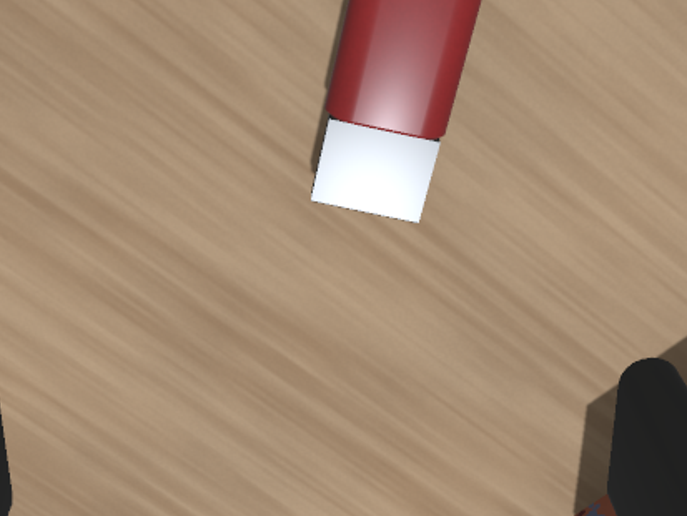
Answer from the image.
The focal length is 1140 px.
- Depth reading at pixel <208, 12>? Tell me briefly.
- About 221mm.
- Of the two, pixel <100, 300> and the plug at <396, 72>, which is closest to the camera? Tell me briefly.
- The nearer one is the plug at <396, 72>.
- Calculate the distance from pixel <426, 423> to the plug at <396, 72>. Tell me briefly.
- It's about 85mm.
